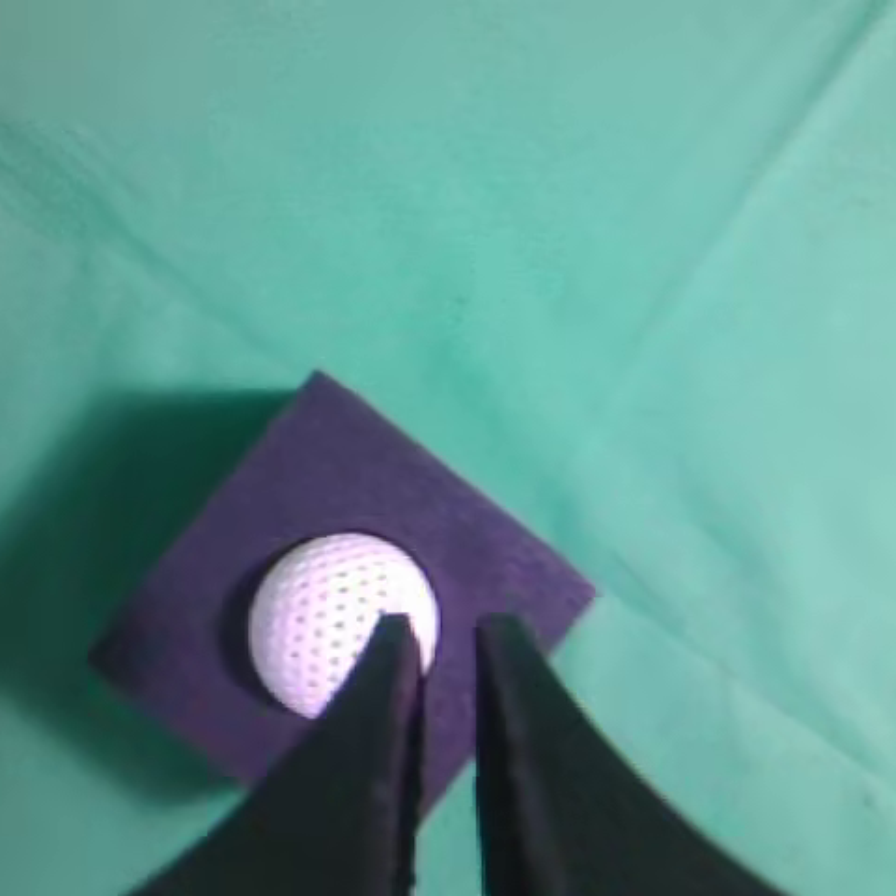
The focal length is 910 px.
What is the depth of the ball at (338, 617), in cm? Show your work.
True size ≈ 4.1 cm
Opposite edges: (250, 653), (428, 581)
Size in pixels = √((428 - 250)² + (653 - 581)²) = 192 px
Depth = focal length · true size / size in pixels = 910 · 4.1 / 192 = 19.4 cm
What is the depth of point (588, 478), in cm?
29.0
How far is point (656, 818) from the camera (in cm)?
7.3
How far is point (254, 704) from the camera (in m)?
0.202
